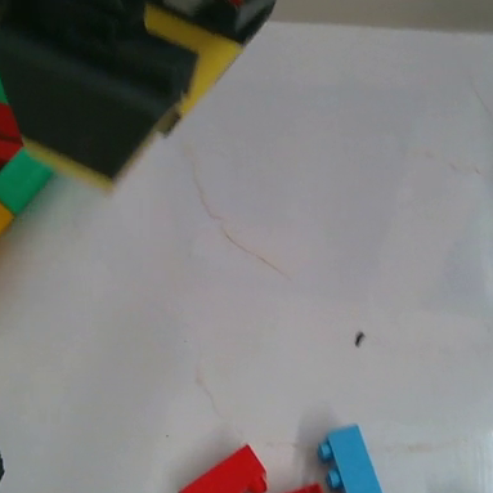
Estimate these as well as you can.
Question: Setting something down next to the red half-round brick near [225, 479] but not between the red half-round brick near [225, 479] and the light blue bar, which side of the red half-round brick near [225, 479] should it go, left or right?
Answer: left

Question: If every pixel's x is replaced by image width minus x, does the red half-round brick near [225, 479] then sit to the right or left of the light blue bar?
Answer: right

